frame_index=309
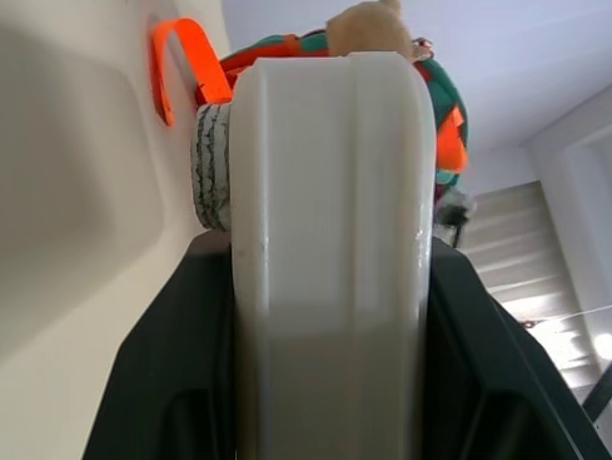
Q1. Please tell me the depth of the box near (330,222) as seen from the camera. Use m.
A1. Around 0.065 m.

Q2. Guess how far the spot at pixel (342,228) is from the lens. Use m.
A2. Around 0.065 m.

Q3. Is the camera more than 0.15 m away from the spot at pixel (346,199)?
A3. No.

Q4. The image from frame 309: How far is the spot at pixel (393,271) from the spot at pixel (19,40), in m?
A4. Around 0.156 m.

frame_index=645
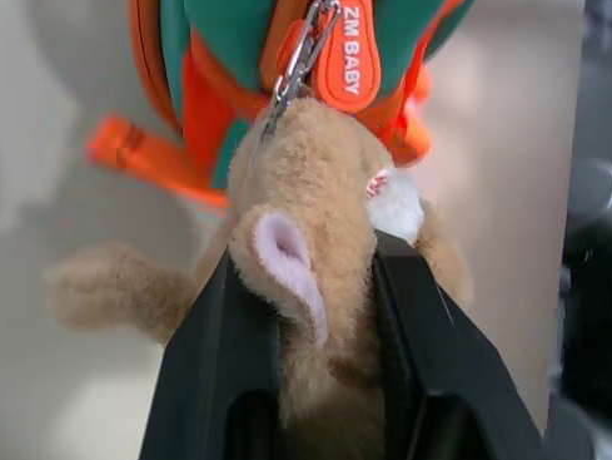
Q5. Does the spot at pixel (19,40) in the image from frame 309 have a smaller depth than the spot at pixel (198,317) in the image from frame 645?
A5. No.

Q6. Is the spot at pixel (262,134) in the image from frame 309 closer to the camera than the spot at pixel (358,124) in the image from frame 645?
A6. Yes.

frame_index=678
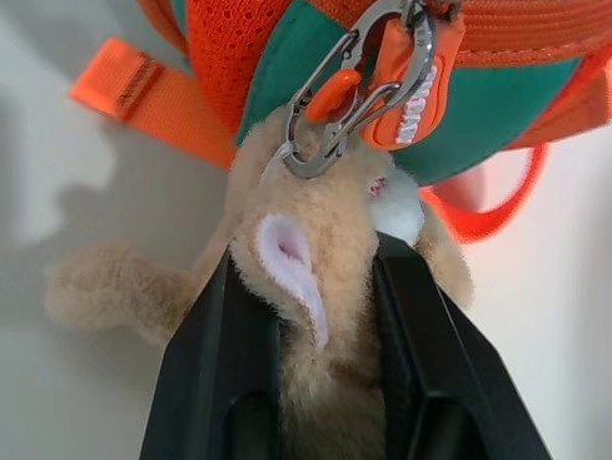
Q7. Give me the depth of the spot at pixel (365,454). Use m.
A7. Around 0.069 m.

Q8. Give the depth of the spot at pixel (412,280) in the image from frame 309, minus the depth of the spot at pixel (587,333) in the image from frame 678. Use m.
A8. -0.145 m.

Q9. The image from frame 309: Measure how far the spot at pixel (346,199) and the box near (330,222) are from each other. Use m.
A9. Around 0.004 m.

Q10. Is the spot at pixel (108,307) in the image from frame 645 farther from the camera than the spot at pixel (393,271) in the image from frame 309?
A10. Yes.

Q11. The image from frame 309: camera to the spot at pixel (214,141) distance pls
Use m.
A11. Around 0.074 m.

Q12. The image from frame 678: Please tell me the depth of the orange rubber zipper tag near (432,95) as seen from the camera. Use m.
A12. Around 0.074 m.

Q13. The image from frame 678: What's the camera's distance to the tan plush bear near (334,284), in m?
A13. Around 0.073 m.

